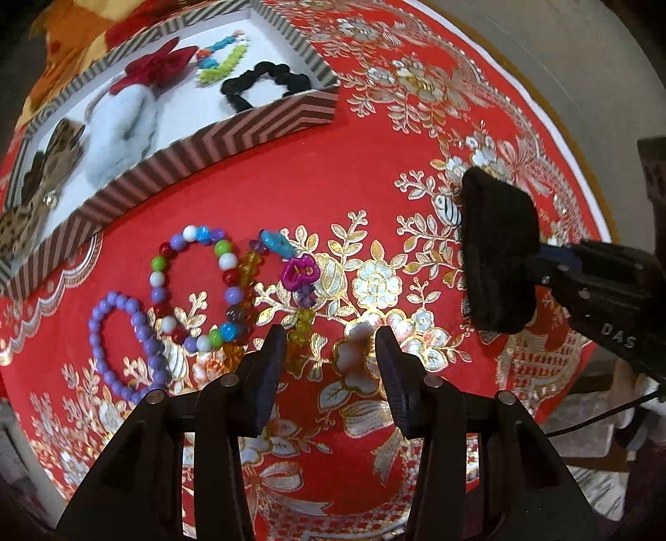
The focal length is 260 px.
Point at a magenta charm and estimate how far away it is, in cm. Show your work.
Position in the image: (301, 271)
Endpoints: (281, 279), (316, 264)
Span in the image = √((316 - 281)² + (279 - 264)²) = 38 px
True span ≈ 2.0 cm
Depth = focal length · true span / span in the image = 260 · 2.0 / 38 = 13.7 cm
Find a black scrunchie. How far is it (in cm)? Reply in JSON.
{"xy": [281, 74], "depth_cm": 15.2}
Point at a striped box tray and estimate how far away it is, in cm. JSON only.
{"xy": [225, 137], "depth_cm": 12.4}
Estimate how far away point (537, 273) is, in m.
0.11
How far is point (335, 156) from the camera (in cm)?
15.4
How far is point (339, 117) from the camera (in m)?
0.16
